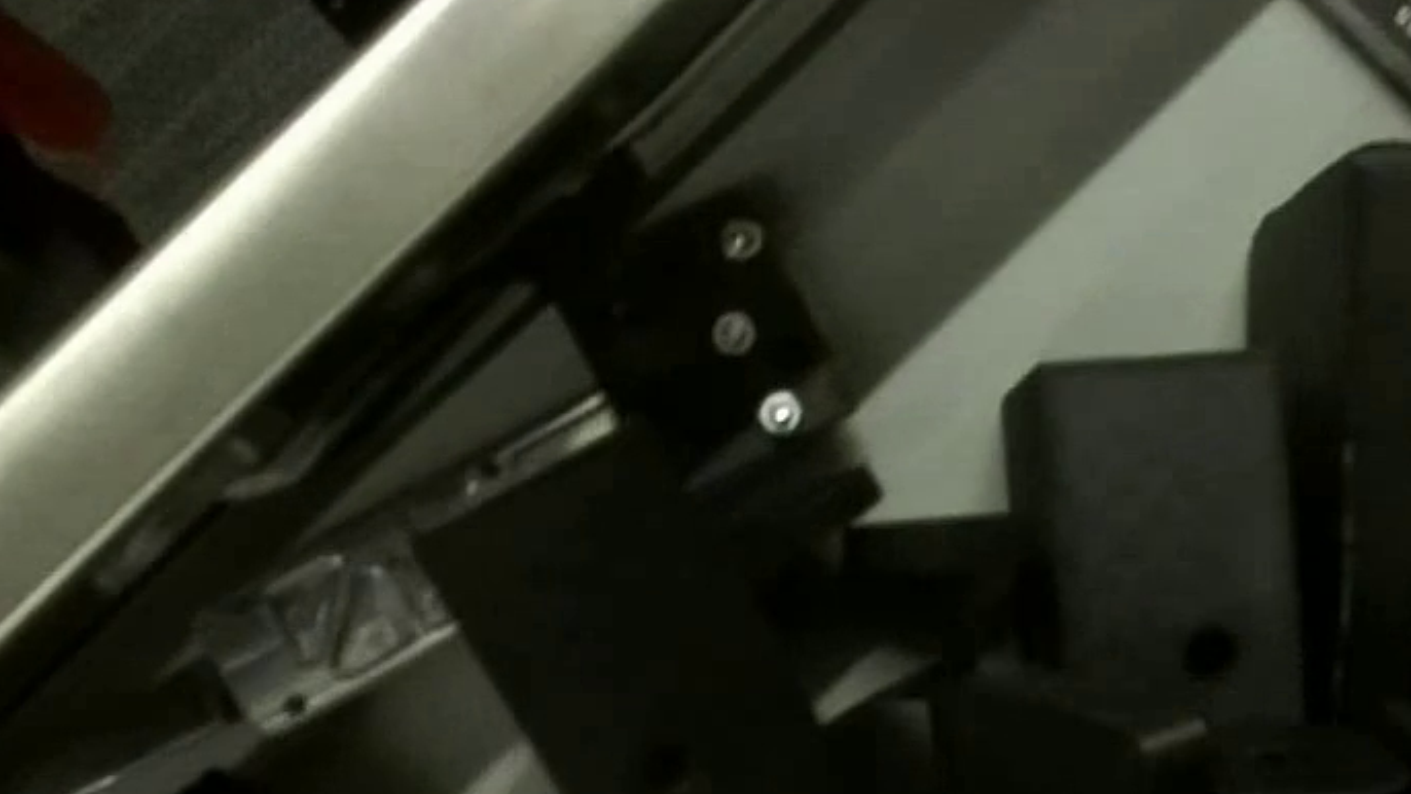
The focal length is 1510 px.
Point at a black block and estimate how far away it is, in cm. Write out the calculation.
Pixel: (1146, 447)
Endpoints: (1029, 556), (1289, 531)
Size in pixels = sqrt((1289 - 1029)^2 + (556 - 531)^2) = 261 px
Real size ≈ 3.2 cm
Distance = focal length * real size / size in pixels = 1510 * 3.2 / 261 = 18.5 cm
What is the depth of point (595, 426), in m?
0.21
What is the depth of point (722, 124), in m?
0.22
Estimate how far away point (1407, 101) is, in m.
0.23
